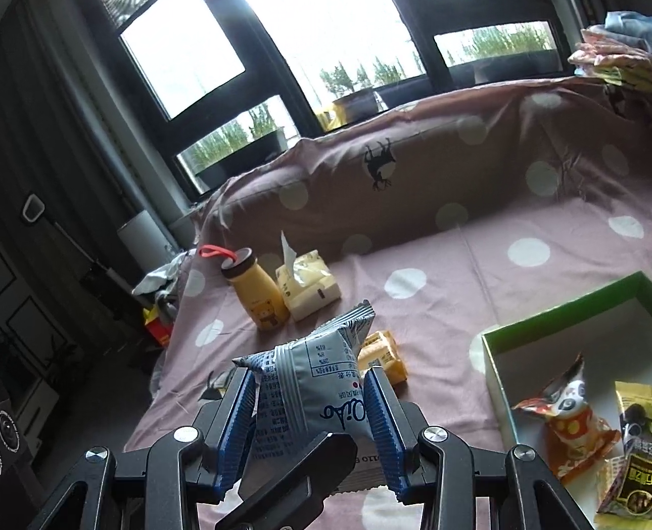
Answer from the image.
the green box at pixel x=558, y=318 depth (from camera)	22.8 cm
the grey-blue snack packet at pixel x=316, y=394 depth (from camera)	10.6 cm
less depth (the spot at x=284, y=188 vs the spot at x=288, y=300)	the spot at x=288, y=300
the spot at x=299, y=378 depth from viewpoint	10.9 cm
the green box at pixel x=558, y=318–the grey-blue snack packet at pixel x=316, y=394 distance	25.2 cm
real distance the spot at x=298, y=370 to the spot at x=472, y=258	40.4 cm
